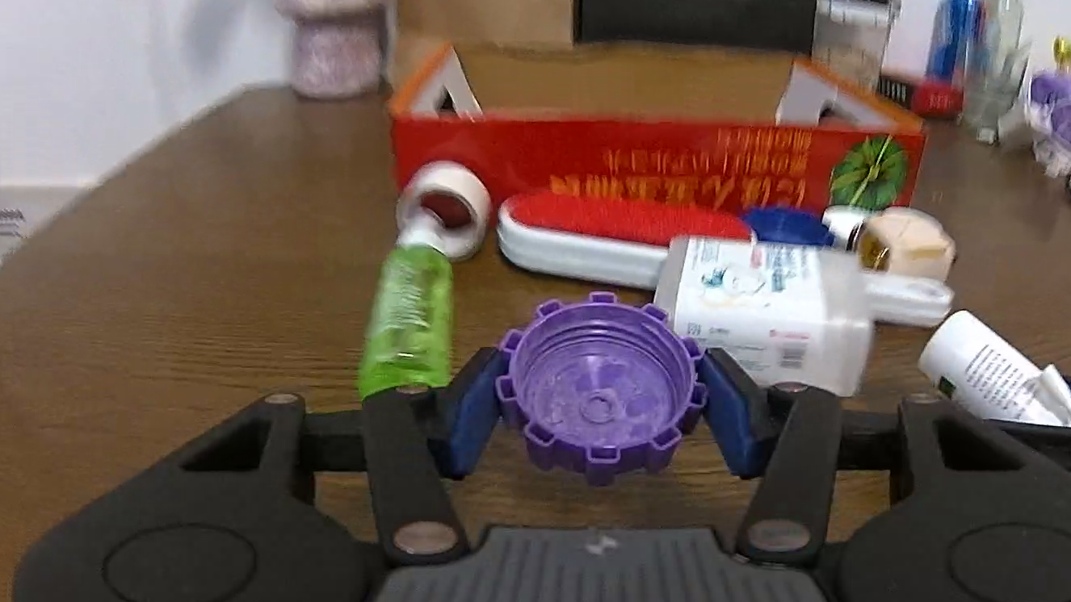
**Relative to the green bottle at [409, 313], does the purple ridged cap at [598, 386] belong to the foreground or the background of the shot?
(a) the background (b) the foreground**
b

**Filling the blank in 'the purple ridged cap at [598, 386] is to the ___ of the blue cap at [786, 225]', which word makes it false, left or right?
(a) left (b) right**
b

**To find the white bottle at [987, 369] in the image after spotting the blue cap at [786, 225], should I look right or left?
(a) right (b) left**
a

